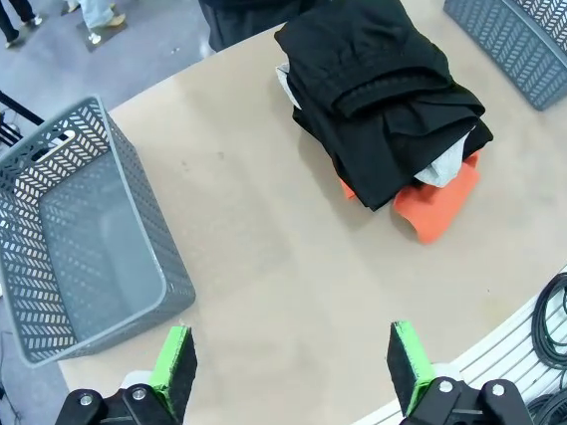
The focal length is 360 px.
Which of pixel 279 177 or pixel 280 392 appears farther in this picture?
pixel 279 177

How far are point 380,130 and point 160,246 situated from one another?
0.927 feet

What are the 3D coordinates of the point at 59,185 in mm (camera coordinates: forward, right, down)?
(519, -372, -46)

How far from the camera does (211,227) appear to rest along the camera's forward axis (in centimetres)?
48.2

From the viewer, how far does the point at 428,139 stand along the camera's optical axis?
13.96 inches

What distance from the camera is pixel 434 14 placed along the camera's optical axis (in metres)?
0.571

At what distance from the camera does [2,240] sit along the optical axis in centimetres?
38.2

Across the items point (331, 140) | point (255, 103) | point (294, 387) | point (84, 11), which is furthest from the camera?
point (84, 11)

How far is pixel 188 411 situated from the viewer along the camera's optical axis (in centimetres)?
41.2

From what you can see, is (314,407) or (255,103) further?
(255,103)

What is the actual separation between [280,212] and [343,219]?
84 millimetres

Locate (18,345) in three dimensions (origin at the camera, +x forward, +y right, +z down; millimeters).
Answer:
(323, -314, 157)

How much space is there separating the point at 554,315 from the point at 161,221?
2.309 ft

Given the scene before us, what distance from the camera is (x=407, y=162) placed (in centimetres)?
36.6

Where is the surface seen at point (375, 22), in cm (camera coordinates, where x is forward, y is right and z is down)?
(38.6, 11.1, -23.1)

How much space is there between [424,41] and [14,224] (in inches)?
23.90

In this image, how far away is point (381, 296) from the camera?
1.435 ft

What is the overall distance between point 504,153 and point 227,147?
423 mm

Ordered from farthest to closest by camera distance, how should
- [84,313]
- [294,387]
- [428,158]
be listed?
[84,313] → [294,387] → [428,158]

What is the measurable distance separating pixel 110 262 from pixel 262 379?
26.8 cm

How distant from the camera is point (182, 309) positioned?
43.6cm

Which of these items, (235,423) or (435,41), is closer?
(235,423)

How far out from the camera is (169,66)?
167.0 cm
